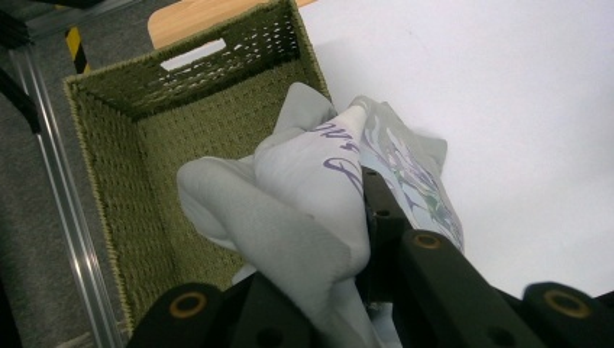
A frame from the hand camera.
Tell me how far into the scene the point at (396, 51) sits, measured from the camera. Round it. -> 43 cm.
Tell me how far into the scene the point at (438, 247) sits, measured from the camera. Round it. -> 7 cm.
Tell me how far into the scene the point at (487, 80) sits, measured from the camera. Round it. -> 42 cm.
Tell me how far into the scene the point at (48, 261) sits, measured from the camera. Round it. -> 113 cm.
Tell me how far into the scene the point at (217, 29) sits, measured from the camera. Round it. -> 33 cm.
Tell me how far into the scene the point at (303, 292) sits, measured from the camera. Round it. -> 6 cm.
